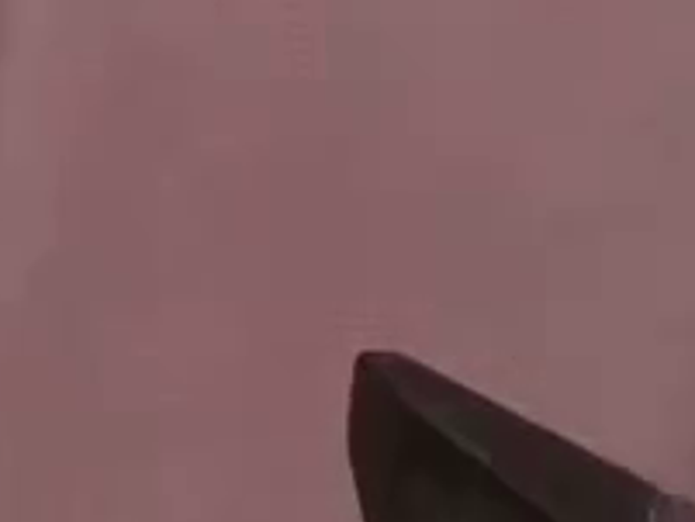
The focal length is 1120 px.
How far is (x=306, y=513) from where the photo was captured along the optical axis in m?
0.166

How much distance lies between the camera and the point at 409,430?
0.314 feet

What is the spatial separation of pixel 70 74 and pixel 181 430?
0.171 feet

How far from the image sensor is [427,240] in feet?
0.550

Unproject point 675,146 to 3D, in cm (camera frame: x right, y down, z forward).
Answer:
(4.6, -1.7, 18.0)

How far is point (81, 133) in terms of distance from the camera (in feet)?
0.487

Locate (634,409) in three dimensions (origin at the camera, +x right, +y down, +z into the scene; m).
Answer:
(0.040, 0.022, 0.182)

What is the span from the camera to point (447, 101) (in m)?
0.167

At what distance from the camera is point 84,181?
0.149 meters

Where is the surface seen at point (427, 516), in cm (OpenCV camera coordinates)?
(0.6, 2.0, 9.3)

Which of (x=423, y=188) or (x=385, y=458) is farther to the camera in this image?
(x=423, y=188)

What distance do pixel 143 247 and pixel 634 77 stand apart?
76 millimetres

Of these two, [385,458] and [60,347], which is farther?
[60,347]

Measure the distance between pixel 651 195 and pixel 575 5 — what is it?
3.0 centimetres

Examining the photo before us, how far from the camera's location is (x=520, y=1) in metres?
0.169

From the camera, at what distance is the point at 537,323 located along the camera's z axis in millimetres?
175

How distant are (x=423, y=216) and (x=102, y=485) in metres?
0.059

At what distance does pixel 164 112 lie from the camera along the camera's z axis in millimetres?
152

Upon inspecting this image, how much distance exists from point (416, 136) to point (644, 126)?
0.115 ft
